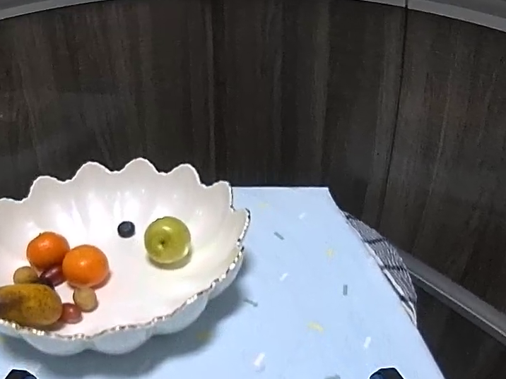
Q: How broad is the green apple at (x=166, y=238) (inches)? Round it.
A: approx. 2 in
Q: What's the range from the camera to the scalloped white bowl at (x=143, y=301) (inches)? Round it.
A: approx. 16 in
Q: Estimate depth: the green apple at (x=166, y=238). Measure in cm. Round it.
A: approx. 43 cm
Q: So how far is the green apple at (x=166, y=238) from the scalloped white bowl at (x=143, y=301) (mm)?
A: approx. 67 mm
